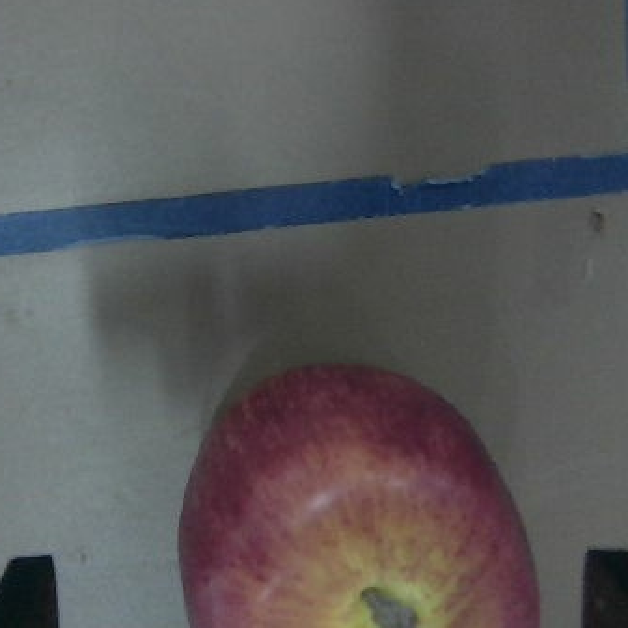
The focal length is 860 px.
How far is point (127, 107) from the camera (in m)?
0.194
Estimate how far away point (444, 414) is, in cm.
17.9
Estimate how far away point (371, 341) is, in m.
0.206
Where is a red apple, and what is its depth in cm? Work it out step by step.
Pixel: (356, 561)
Opposite edges: (179, 535), (524, 535)
Span in pixels = 524 - 179 = 345 px
Actual span ≈ 6.8 cm
Depth = focal length × actual span / span in pixels = 860 × 6.8 / 345 = 17.0 cm
